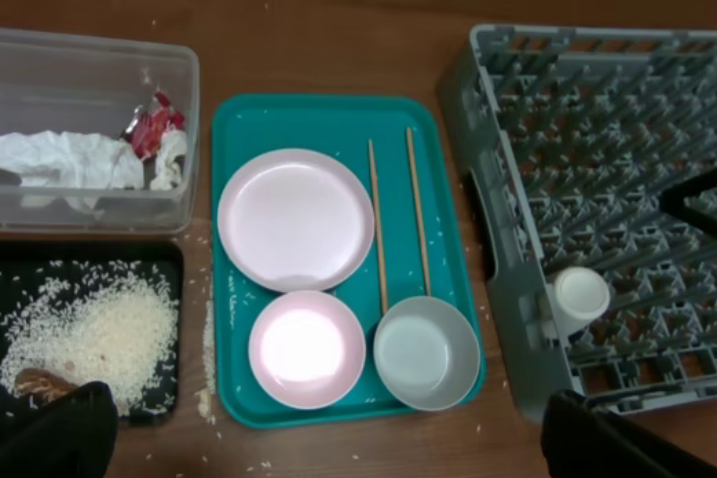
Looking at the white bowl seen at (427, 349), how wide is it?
Looks like 11.9 cm.

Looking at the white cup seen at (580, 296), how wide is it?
Looks like 7.1 cm.

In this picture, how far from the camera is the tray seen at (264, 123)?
About 59.3 cm.

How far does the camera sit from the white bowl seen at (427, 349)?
52.1 cm, roughly.

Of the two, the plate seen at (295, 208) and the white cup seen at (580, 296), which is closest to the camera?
The white cup is the nearer one.

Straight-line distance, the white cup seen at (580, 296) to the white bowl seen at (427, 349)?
My estimate is 17.2 cm.

